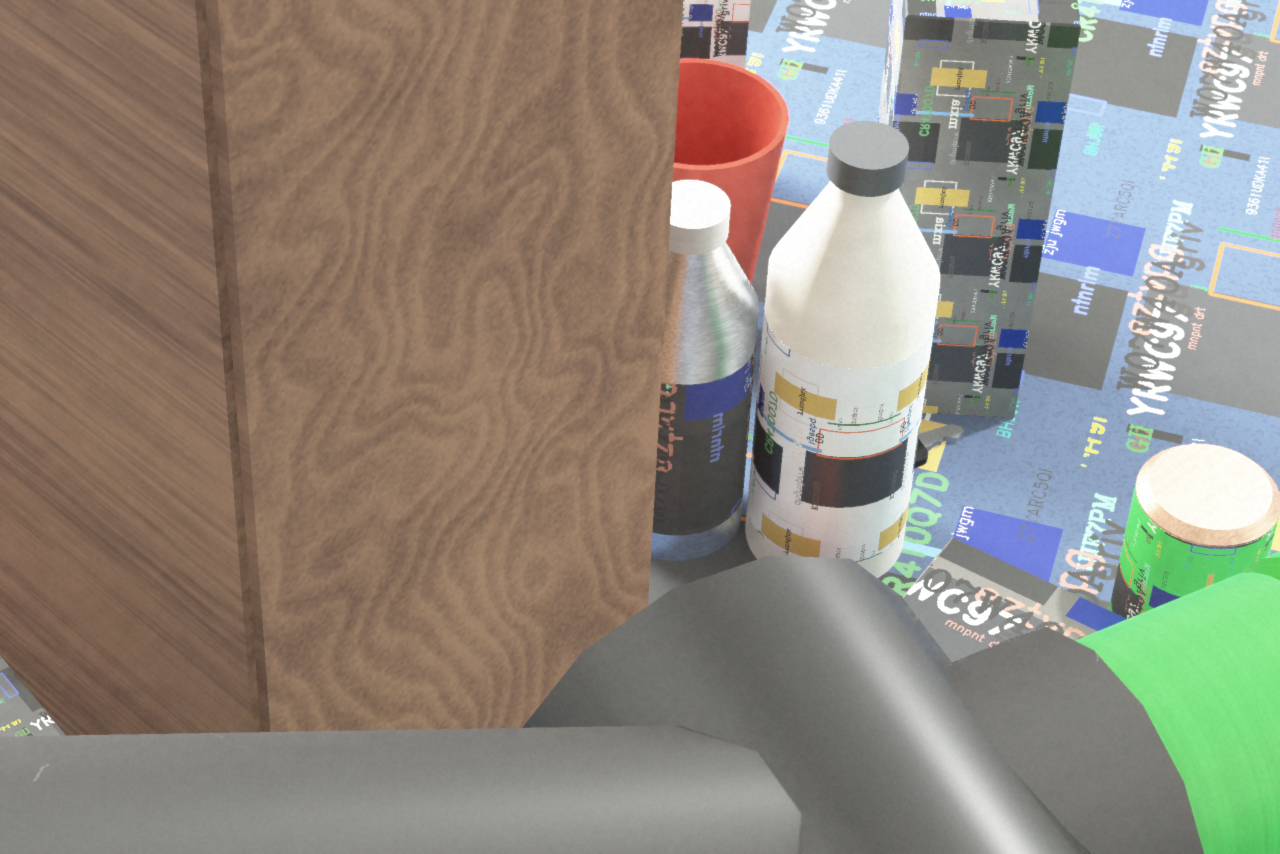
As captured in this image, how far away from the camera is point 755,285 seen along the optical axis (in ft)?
4.42

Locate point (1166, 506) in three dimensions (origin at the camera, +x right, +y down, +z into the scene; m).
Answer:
(0.191, 0.029, 1.056)

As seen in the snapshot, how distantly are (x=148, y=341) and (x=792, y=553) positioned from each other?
15.05 inches

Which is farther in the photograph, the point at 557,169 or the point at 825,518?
the point at 825,518

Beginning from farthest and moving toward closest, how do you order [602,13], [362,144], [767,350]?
[767,350]
[602,13]
[362,144]

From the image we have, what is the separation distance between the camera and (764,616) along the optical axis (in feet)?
2.06

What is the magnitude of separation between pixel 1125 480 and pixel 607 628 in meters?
0.27

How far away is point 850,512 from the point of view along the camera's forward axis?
1.18m

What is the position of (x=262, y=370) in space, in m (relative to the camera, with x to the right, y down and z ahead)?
(-0.112, -0.017, 0.867)

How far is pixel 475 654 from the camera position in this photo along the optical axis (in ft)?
3.43

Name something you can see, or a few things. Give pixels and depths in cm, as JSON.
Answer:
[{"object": "box", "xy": [980, 174], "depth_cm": 119.5}]

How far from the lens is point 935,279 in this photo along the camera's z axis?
112.6 centimetres

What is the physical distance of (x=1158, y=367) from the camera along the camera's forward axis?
4.316ft

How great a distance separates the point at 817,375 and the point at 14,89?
0.37 m

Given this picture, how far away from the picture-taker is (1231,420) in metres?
1.29

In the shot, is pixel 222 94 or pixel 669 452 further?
pixel 669 452

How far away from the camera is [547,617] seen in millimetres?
1070

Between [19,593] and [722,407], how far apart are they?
28.6 cm
